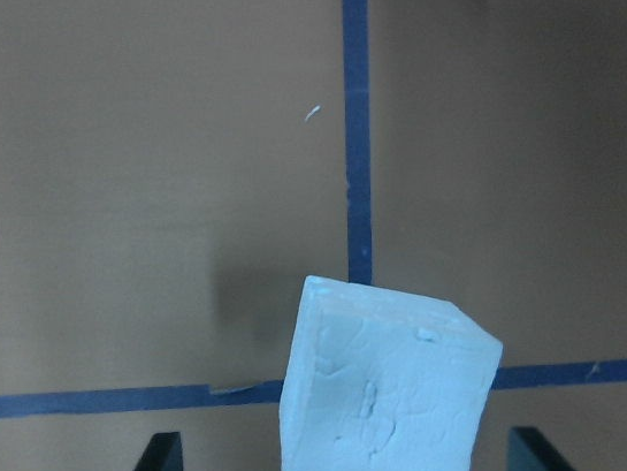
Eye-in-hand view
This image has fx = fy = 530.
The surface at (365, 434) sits 16.4 cm from the camera.
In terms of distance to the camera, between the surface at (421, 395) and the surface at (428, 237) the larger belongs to the surface at (428, 237).
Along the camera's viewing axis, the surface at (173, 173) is 21.1 cm out.
